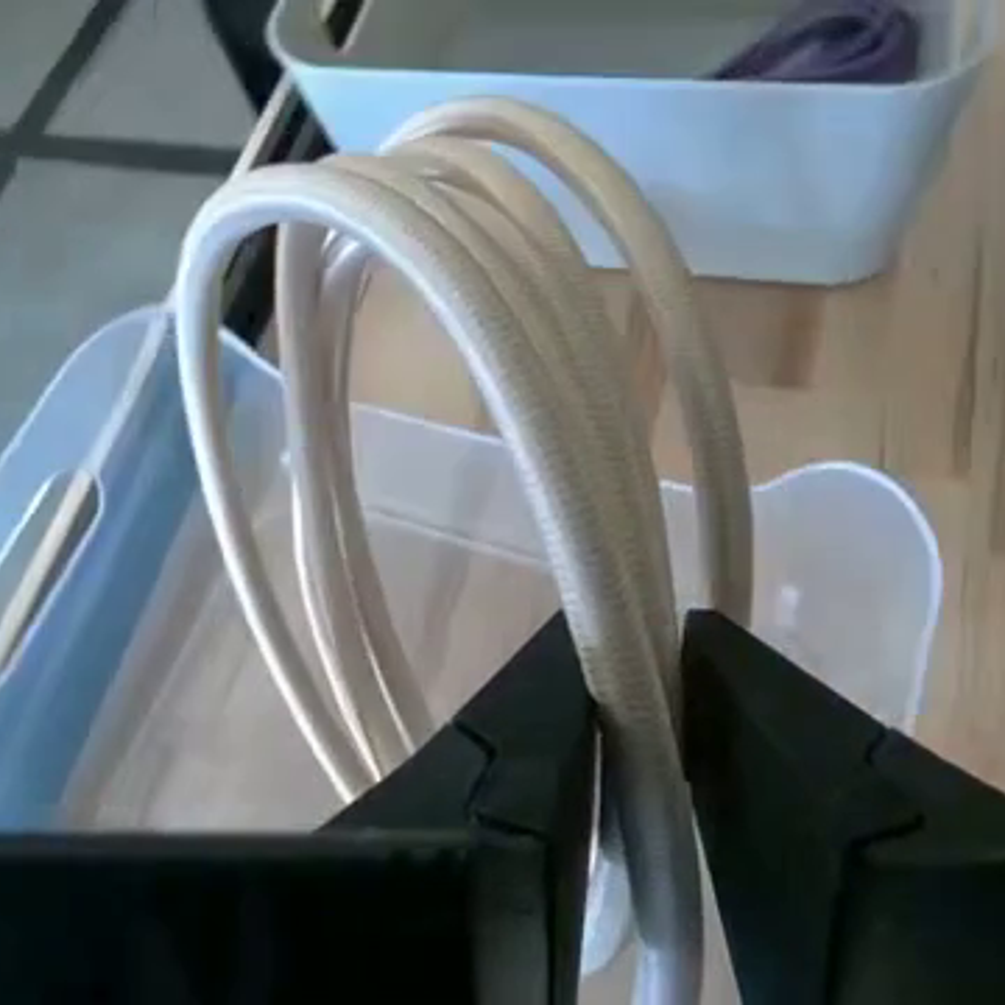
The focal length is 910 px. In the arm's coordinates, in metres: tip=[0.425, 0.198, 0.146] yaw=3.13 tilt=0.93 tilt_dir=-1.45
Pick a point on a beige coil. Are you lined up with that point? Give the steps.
Beige coil: at (626, 657)
Going straight down, the gripper lands at: (648, 668)
Offset right in the image ≈ 0.000 m
Offset up in the image ≈ -0.009 m
Image right, in the arm's axes = (cos(yaw), sin(yaw)) = (cos(3.13), sin(3.13)) = (-1.000, 0.012)
Image up, in the arm's axes = (-sin(yaw), cos(yaw)) = (-0.012, -1.000)
Move = offset right * image right + offset up * image up = 0.000 * (-1.000, 0.012) + (-0.009) * (-0.012, -1.000) = (0.000, 0.009) m
Target = tip + move = (0.425, 0.198) + (0.000, 0.009) = (0.425, 0.207) m
Distance to move = sqrt(0.000^2 + 0.009^2) = 0.009 m
Lined up (within 0.02 m)? 0.009 < 0.02, so yes
